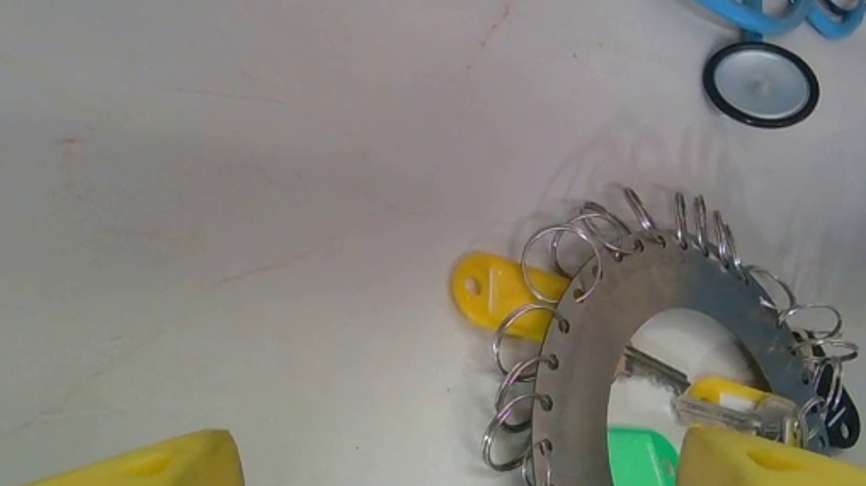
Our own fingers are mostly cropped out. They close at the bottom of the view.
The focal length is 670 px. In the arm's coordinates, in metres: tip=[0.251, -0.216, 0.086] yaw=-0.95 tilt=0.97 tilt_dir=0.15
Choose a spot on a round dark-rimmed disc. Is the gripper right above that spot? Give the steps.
Round dark-rimmed disc: pixel (759, 84)
Going straight down, the gripper lands at: (285, 470)
Gap right in the image ≈ 0.187 m
Gap up in the image ≈ 0.154 m
Image right, in the arm's axes = (cos(yaw), sin(yaw)) = (cos(-0.95), sin(-0.95)) = (0.582, -0.813)
Image up, in the arm's axes = (-sin(yaw), cos(yaw)) = (0.813, 0.582)
Move = gap right × image right + gap up × image up = 0.187 × (0.582, -0.813) + 0.154 × (0.813, 0.582) = (0.234, -0.062) m
Goal = tip + move = (0.251, -0.216) + (0.234, -0.062) = (0.485, -0.278) m
Distance to move = √(0.234² + (-0.062)²) = 0.242 m
Lined up (within 0.02 m)? 0.242 ≥ 0.02, so no
